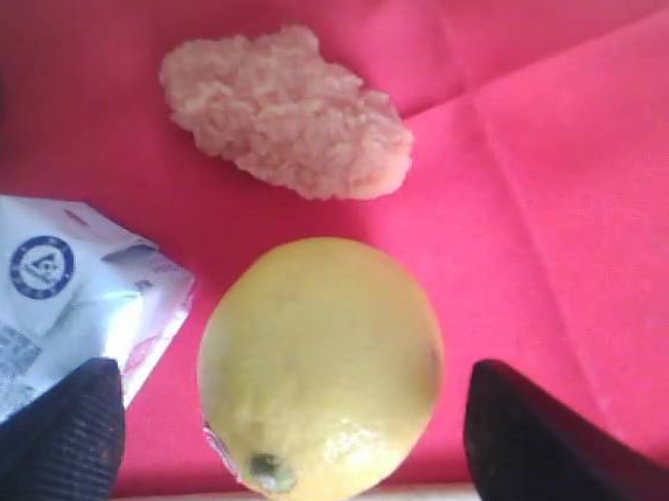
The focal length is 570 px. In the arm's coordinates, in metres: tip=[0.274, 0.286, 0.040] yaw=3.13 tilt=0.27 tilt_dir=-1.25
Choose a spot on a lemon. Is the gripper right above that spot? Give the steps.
Lemon: at (318, 368)
Going straight down, the gripper lands at: (300, 401)
Gap right in the picture ≈ 0.004 m
Gap up in the picture ≈ 0.009 m
Picture right, in the arm's axes = (cos(yaw), sin(yaw)) = (cos(3.13), sin(3.13)) = (-1.000, 0.012)
Picture up, in the arm's axes = (-sin(yaw), cos(yaw)) = (-0.012, -1.000)
Move = gap right × picture right + gap up × picture up = 0.004 × (-1.000, 0.012) + 0.009 × (-0.012, -1.000) = (-0.004, -0.009) m
Target = tip + move = (0.274, 0.286) + (-0.004, -0.009) = (0.270, 0.277) m
Distance to move = √((-0.004)² + (-0.009)²) = 0.010 m
Lined up (within 0.02 m)? 0.010 < 0.02, so yes
